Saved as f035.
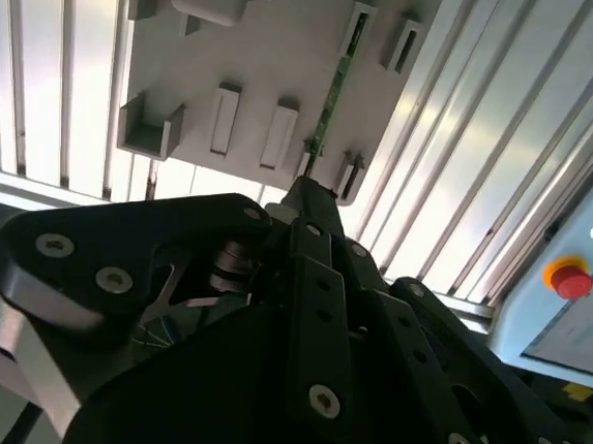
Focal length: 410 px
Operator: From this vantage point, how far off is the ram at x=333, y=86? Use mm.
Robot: 313 mm
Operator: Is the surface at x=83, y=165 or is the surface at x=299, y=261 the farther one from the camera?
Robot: the surface at x=83, y=165
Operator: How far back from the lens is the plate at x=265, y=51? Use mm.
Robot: 304 mm
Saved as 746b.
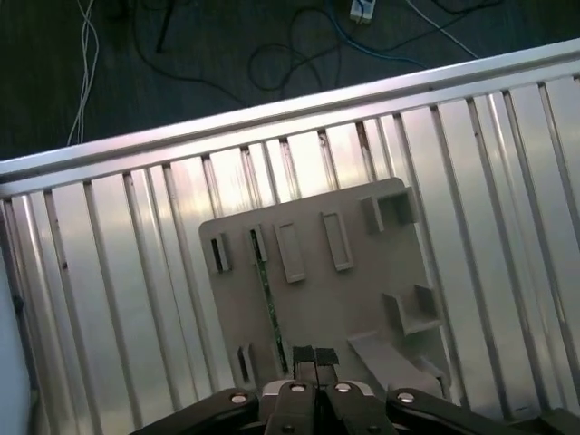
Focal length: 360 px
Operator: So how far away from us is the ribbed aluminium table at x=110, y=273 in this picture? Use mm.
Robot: 351 mm
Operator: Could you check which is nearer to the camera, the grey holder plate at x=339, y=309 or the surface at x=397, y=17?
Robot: the grey holder plate at x=339, y=309
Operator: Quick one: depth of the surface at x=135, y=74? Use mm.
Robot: 1186 mm
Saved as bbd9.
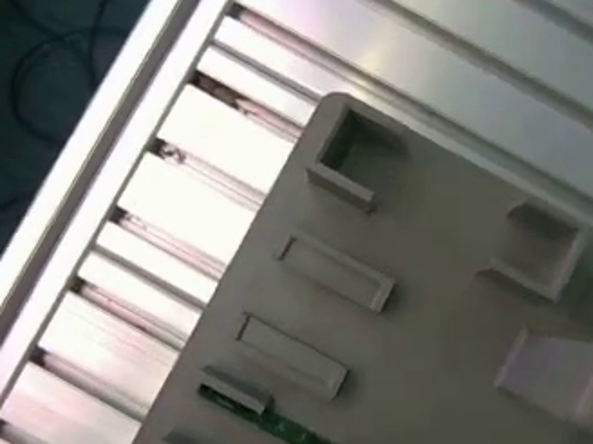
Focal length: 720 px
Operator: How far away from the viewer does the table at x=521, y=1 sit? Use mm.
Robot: 363 mm
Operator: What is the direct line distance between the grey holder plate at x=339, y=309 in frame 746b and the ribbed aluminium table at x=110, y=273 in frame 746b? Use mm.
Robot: 227 mm
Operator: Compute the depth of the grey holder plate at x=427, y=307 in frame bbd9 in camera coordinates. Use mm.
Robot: 343 mm
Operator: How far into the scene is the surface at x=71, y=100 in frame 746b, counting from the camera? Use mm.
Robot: 1183 mm
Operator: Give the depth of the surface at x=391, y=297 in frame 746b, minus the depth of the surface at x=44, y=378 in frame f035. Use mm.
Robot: 257 mm
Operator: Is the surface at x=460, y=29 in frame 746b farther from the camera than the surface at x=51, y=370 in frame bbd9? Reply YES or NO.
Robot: YES
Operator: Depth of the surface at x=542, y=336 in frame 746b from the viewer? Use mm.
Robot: 360 mm
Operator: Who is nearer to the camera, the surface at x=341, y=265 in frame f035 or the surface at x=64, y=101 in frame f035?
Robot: the surface at x=341, y=265 in frame f035
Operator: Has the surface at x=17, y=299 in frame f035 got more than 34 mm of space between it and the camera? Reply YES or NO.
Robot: YES
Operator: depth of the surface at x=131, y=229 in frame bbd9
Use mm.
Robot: 371 mm
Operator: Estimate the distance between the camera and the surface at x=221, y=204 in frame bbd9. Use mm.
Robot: 364 mm
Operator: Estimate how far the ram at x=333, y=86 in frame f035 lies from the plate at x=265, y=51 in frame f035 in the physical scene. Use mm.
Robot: 57 mm
